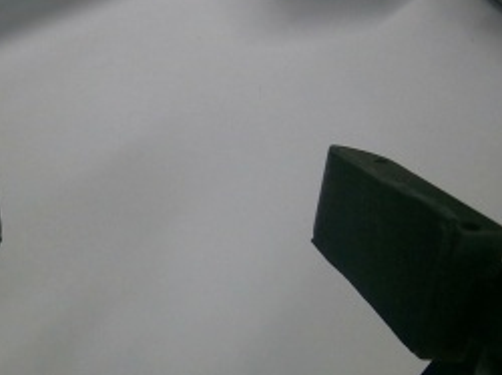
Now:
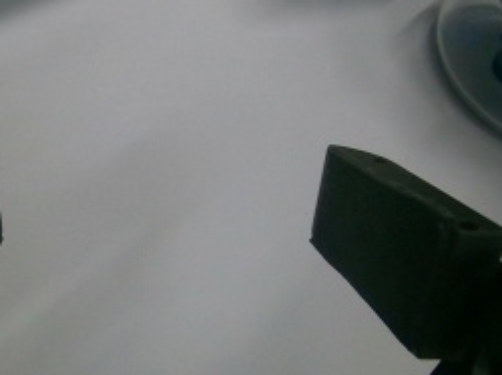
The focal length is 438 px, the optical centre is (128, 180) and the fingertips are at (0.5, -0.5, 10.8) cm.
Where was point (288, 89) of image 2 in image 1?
[291, 99]
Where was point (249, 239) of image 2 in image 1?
[253, 240]
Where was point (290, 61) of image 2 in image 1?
[293, 73]
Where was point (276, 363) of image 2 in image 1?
[278, 361]
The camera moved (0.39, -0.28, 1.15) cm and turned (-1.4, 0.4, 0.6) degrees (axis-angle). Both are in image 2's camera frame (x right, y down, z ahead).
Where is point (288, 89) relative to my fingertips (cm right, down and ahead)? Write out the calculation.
Match in image 1: (291, 99)
Lens distortion: small
Without the rotation = (291, 99) rotated by (1.4, -0.4, -0.6) degrees = (287, 86)
Parallax in y = 86 - 89 = -3 px, too small to triangulate
Depth: about 23.6 cm
Right of the camera = (x - centre x) * depth / focal length = (288 - 128) * 23.6 / 438 = 8.6 cm
Down from the camera = (y - centre y) * depth / focal length = (89 - 180) * 23.6 / 438 = -4.9 cm
From the fingertips = (right, down, depth) - fingertips = (8.6, -4.9, 23.6) - (0.5, -0.5, 10.8) = (8.1, -4.4, 12.8) cm
Between the fingers? no
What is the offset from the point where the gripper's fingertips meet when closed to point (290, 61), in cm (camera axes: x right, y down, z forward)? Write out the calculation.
Match in image 1: (293, 73)
Lens distortion: small
Without the rotation = (293, 73) rotated by (1.4, -0.4, -0.6) degrees = (289, 60)
Parallax in x = 289 - 290 = -1 px, too small to triangulate
Depth: about 24.4 cm
Right of the camera = (x - centre x) * depth / focal length = (290 - 128) * 24.4 / 438 = 9.0 cm
Down from the camera = (y - centre y) * depth / focal length = (61 - 180) * 24.4 / 438 = -6.6 cm
From the fingertips = (right, down, depth) - fingertips = (9.0, -6.6, 24.4) - (0.5, -0.5, 10.8) = (8.5, -6.1, 13.6) cm
Between the fingers? no
